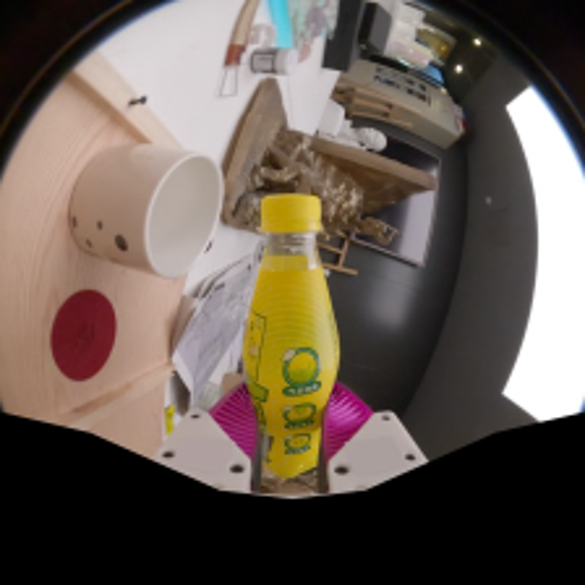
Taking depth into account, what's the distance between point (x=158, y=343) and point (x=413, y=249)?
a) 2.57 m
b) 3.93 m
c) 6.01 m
a)

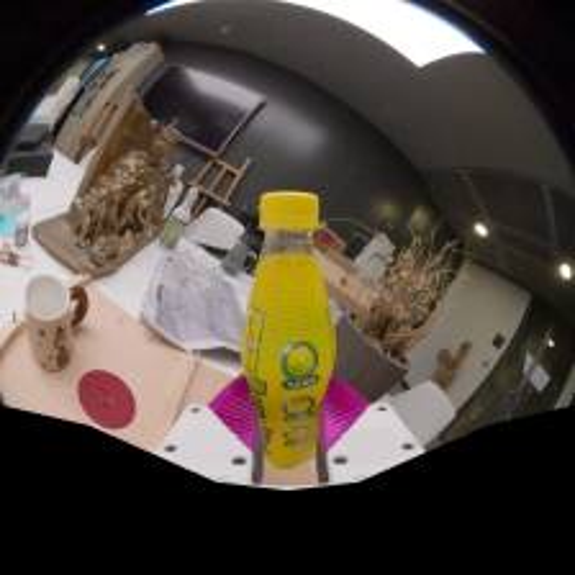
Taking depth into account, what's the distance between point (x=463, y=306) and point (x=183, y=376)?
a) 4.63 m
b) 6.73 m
a)

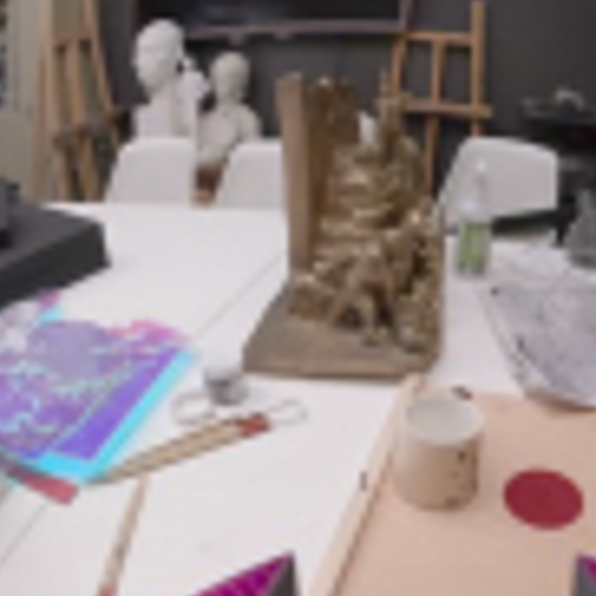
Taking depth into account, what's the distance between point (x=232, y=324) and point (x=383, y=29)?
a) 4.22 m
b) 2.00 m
b)

